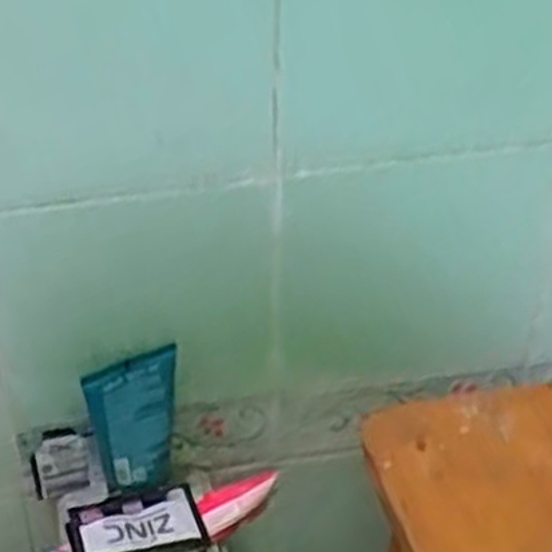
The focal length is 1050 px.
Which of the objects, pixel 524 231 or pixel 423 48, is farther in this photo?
pixel 524 231

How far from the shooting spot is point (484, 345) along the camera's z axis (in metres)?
0.82

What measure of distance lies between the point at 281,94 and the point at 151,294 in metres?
0.16

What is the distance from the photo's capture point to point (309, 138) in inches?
27.11

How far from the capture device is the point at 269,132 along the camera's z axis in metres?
0.67

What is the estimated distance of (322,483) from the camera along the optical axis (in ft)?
2.80

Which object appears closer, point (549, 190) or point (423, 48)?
point (423, 48)

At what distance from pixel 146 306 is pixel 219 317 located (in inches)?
2.09

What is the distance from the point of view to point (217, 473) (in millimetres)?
823

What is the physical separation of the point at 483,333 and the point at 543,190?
12.0 centimetres

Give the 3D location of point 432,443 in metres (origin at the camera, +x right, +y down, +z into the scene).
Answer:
(0.083, 0.090, 0.567)

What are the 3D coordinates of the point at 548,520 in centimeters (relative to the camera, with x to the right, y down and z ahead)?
(13.2, 11.9, 51.6)

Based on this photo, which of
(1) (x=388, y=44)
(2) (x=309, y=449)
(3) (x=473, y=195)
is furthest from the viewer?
(2) (x=309, y=449)

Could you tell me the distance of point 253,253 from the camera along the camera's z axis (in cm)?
71.8

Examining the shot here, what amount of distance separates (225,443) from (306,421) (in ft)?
0.21

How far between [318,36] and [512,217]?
0.21 meters

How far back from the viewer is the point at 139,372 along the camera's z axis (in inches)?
28.13

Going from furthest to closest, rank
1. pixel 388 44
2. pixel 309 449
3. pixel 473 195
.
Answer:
pixel 309 449 → pixel 473 195 → pixel 388 44

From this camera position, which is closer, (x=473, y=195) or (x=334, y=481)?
(x=473, y=195)

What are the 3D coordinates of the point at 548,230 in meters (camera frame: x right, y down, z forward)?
(0.192, -0.030, 0.785)

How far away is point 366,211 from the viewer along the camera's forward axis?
0.72 metres

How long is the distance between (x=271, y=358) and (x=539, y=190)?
0.713 ft

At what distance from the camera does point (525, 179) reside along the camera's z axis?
751 mm
